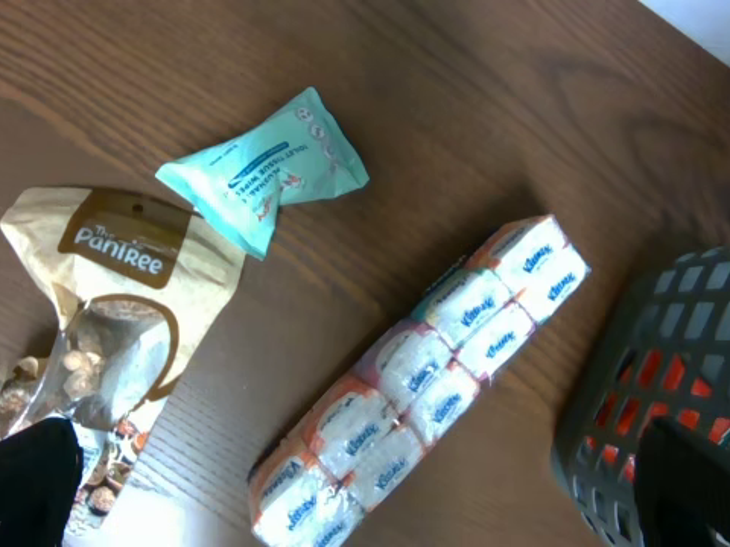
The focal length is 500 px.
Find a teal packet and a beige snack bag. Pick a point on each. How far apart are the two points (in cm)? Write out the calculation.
Teal packet: at (288, 164), depth ≈ 32.6 cm
Beige snack bag: at (133, 266), depth ≈ 31.0 cm
Offset in the image plane ≈ 11.8 cm
Depth offset = 32.6 - 31.0 = 1.6 cm
Total distance = √(offset in the image plane² + depth offset²) = √(11.8² + 1.6²) = 11.9 cm
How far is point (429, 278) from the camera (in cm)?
38.4
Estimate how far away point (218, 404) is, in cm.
35.6
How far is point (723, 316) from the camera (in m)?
0.298
